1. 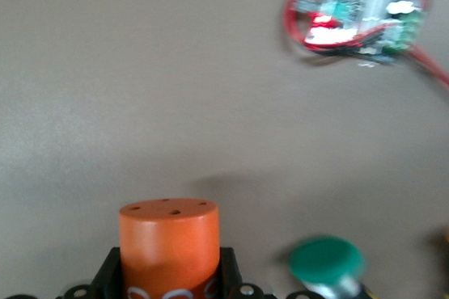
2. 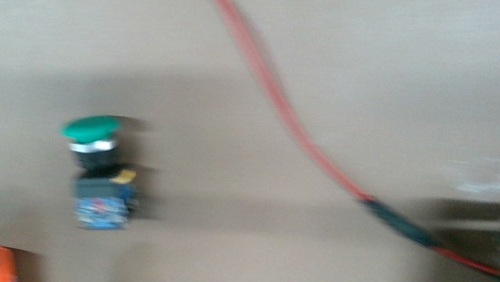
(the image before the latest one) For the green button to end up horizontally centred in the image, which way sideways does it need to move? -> Left.
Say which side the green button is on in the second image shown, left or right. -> Left.
